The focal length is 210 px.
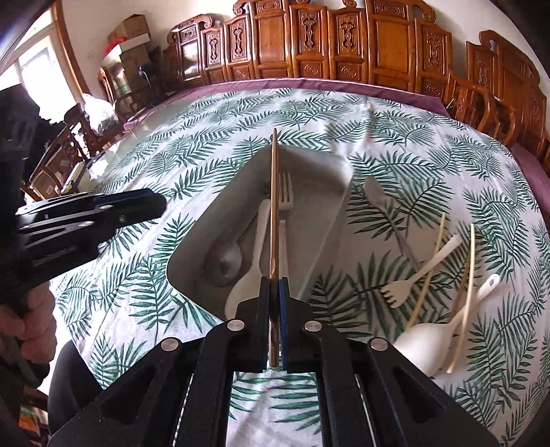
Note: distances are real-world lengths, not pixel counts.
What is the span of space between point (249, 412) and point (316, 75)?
1.35 meters

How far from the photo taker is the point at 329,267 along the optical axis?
20.5 cm

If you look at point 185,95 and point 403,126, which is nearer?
point 403,126

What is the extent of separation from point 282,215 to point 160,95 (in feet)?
5.74

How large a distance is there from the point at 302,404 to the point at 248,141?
1.310 ft

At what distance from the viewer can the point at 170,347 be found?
2.48 inches

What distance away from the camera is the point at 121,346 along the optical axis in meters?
0.18

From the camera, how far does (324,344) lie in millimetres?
67

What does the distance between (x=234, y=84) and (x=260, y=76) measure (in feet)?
0.57

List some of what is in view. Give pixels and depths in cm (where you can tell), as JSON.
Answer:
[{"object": "metal tray", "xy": [311, 220], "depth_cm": 23.9}, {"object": "brown chopstick", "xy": [274, 206]}]

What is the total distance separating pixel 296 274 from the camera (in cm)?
20.6

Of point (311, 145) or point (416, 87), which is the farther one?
point (416, 87)

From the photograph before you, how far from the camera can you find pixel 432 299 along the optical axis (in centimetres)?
16.2

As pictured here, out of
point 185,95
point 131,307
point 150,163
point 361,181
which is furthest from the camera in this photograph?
point 185,95

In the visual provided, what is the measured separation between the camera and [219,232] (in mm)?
226

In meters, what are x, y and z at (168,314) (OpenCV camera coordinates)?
(-0.114, 0.090, 0.198)

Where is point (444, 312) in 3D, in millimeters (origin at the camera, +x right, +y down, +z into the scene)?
(173, 81, 151)

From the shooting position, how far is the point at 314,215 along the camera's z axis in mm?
243
